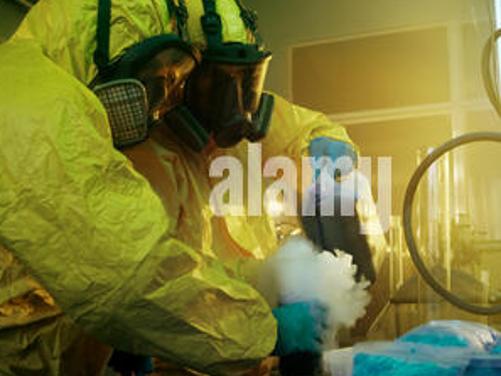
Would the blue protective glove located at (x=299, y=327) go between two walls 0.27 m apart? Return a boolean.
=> True
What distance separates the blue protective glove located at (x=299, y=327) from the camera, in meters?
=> Approx. 1.57 m
